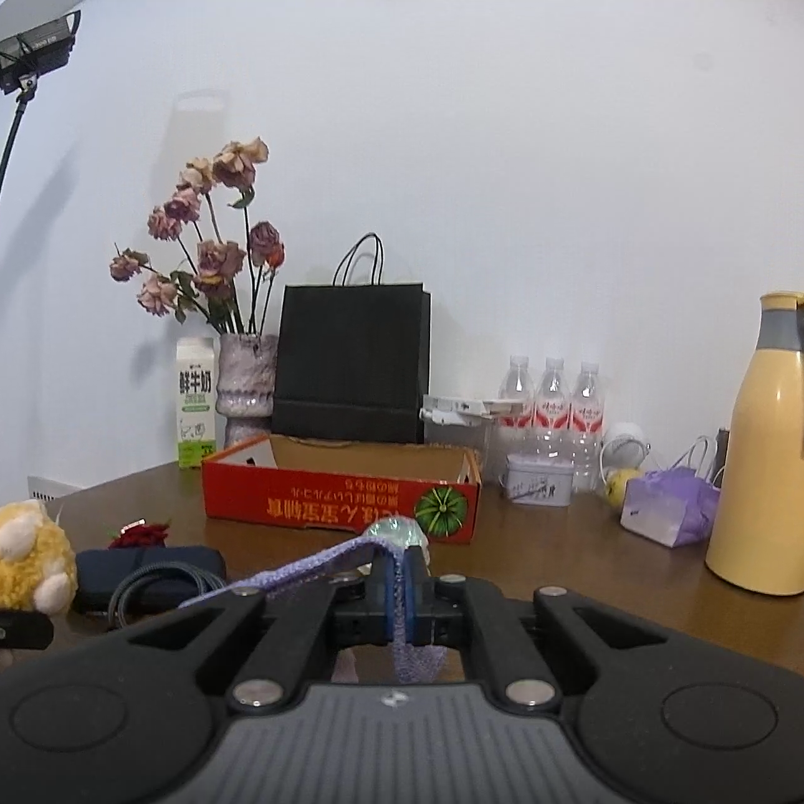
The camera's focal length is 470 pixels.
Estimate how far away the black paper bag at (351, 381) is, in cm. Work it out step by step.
Real size ≈ 25.5 cm
Edge pixels: (348, 439), (356, 286)
Size in pixels = sqrt((356 - 348)^2 + (439 - 286)^2) = 153 px
Distance = focal length * real size / size in pixels = 470 * 25.5 / 153 = 78.3 cm
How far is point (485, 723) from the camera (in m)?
0.050
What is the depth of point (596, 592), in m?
0.395
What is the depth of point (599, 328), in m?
0.751
